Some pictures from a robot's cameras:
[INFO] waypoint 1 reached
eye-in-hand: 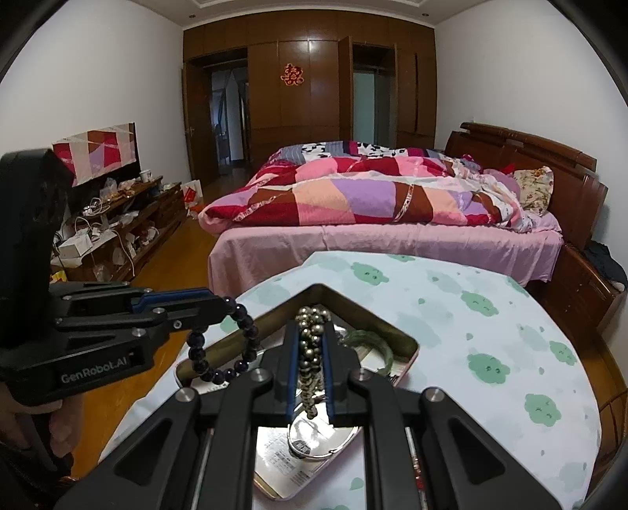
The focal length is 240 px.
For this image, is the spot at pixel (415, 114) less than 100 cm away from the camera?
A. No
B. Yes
A
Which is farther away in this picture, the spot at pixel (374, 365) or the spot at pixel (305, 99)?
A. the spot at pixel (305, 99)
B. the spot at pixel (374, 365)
A
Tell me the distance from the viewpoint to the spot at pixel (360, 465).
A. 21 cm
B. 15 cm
B
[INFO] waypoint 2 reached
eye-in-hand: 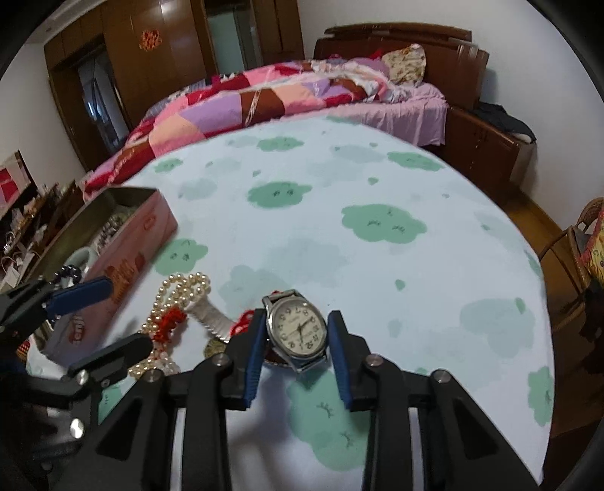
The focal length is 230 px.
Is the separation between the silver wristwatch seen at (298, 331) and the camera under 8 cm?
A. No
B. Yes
A
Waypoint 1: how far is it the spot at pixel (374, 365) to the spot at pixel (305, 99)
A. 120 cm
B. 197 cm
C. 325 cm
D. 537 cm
C
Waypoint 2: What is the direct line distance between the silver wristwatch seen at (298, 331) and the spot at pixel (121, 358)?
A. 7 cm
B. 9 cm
B
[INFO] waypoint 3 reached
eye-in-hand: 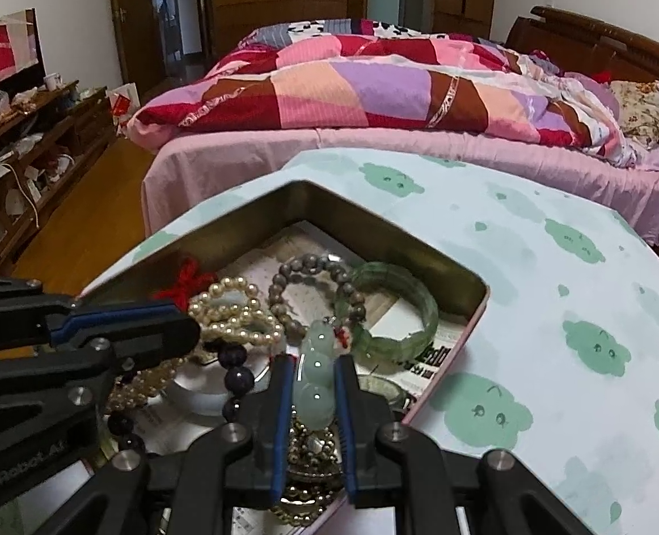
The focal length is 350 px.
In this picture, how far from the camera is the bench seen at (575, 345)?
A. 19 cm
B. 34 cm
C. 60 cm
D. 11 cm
A
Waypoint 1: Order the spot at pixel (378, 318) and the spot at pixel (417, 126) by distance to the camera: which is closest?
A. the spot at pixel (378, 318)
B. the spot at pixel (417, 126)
A
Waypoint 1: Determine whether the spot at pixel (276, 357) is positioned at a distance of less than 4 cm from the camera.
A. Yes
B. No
B
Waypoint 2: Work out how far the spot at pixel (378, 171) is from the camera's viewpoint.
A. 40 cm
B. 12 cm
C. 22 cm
C
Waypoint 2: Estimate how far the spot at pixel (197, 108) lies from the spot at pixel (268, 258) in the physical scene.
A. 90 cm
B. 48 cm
A
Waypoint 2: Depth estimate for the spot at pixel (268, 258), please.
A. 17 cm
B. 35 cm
A
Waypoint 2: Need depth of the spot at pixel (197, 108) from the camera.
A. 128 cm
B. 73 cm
B
